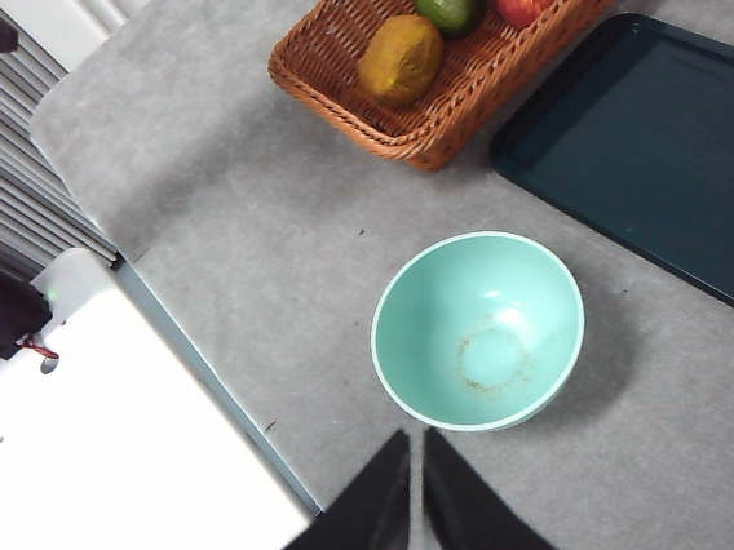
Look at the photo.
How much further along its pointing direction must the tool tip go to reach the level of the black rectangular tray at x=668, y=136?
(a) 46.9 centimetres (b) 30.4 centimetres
(b) 30.4 centimetres
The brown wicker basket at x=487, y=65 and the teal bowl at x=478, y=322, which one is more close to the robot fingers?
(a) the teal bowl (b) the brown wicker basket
(a) the teal bowl
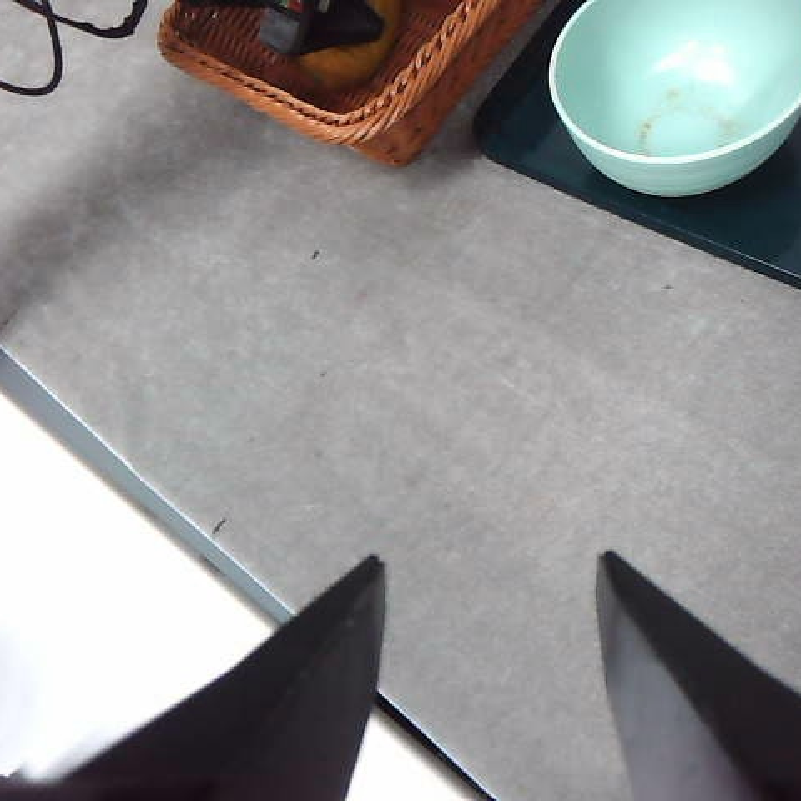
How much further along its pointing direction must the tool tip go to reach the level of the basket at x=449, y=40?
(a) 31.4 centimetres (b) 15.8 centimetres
(a) 31.4 centimetres
